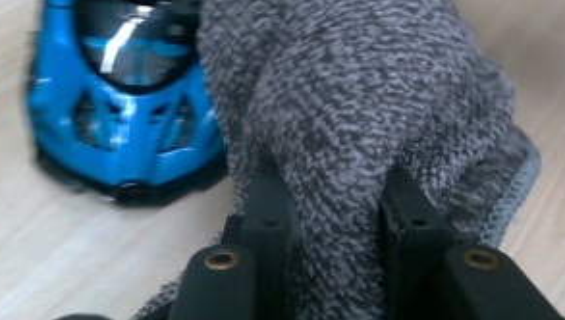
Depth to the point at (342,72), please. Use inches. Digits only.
3.0

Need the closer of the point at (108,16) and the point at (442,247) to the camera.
point at (442,247)

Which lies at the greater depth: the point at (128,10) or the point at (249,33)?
point at (128,10)

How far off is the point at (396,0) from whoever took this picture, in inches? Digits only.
3.2

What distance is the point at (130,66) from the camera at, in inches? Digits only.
5.5

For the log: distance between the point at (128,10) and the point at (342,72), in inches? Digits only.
3.8

